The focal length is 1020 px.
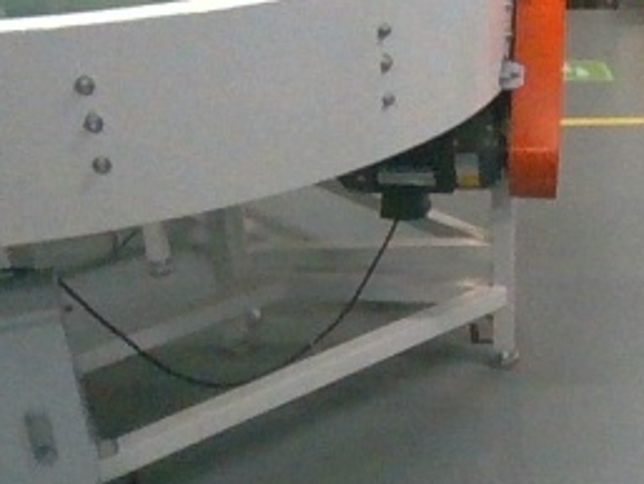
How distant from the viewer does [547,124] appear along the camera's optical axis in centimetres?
167.1

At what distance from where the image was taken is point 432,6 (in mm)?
1413

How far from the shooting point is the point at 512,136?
167.9cm

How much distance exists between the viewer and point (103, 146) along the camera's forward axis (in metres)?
1.204

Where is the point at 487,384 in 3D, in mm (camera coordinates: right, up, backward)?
(322, -280, -1959)

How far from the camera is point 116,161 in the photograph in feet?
3.983

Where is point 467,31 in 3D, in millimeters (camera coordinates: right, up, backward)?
(212, 304, -1499)

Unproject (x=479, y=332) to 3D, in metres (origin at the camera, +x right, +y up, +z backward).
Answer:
(0.334, -0.192, -2.138)

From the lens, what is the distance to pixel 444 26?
1443 mm

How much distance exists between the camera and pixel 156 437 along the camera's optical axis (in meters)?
1.602

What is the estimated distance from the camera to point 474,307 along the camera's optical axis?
6.295 feet

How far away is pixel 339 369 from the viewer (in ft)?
5.802
